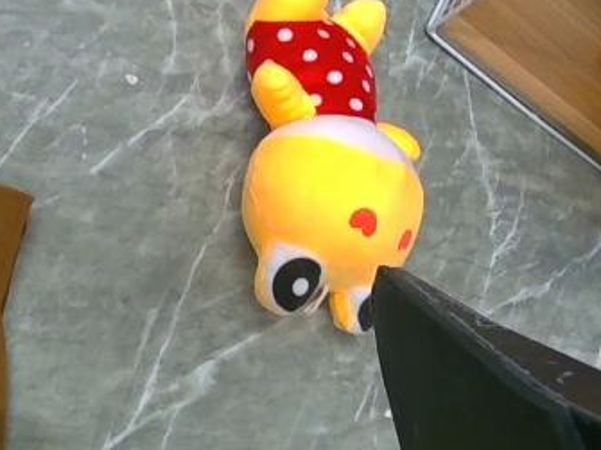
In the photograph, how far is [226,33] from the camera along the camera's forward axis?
0.454 m

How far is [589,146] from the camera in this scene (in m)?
0.569

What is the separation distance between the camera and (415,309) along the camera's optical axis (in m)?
0.123

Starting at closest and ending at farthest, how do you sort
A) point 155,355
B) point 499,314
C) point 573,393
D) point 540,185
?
point 573,393 < point 155,355 < point 499,314 < point 540,185

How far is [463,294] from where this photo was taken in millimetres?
492

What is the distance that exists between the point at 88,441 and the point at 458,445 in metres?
0.294

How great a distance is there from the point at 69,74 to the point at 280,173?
14.3cm

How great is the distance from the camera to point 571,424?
0.076m

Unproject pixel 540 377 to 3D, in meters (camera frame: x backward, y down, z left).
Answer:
(-0.092, 0.019, -0.029)

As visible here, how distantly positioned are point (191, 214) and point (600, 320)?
0.318 meters

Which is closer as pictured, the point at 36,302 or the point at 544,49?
the point at 36,302

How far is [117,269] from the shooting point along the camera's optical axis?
15.08 inches

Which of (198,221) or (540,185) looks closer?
(198,221)

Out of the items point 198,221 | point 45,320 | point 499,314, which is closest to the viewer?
point 45,320

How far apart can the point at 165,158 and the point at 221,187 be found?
0.126 ft

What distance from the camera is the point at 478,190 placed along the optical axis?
1.707 ft

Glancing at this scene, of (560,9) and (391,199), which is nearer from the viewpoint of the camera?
(391,199)

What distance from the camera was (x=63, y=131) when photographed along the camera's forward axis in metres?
0.386

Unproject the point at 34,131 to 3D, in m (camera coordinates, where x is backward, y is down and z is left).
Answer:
(-0.378, -0.052, 0.149)

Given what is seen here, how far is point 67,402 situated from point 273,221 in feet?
0.467

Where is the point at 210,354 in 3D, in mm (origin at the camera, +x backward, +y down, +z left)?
(-398, 73, 51)

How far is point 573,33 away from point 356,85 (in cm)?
27.6

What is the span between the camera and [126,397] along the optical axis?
0.369m
